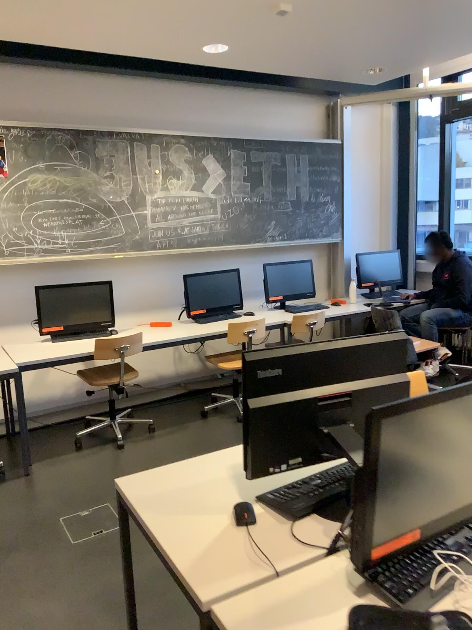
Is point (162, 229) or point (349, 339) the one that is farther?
point (162, 229)

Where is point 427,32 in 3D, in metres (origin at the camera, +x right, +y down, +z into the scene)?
(1.33, -1.90, 3.61)

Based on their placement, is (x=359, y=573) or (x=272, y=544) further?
(x=272, y=544)

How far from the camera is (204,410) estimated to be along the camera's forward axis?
450 centimetres

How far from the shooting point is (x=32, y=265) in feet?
13.9

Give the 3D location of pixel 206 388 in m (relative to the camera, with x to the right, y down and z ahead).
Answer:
(-0.27, 0.76, 4.93)

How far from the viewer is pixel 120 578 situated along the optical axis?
7.67 feet

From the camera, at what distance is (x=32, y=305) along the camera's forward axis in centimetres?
432

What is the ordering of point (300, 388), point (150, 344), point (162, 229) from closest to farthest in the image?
1. point (300, 388)
2. point (150, 344)
3. point (162, 229)

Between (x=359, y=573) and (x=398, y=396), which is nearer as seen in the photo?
(x=359, y=573)

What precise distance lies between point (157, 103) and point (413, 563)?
173 inches

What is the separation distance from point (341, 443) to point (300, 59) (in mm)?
3458

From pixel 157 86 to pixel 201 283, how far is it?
180cm

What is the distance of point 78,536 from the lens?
106 inches

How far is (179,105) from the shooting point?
189 inches

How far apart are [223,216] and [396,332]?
3403mm

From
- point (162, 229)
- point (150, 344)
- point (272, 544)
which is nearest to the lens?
point (272, 544)

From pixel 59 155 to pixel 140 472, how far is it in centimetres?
307

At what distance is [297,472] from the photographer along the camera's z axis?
1.67 meters

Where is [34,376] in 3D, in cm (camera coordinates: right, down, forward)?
(-171, 58, 448)

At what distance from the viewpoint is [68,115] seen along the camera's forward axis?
4297mm

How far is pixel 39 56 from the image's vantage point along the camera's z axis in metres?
4.02

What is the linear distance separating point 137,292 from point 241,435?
343cm
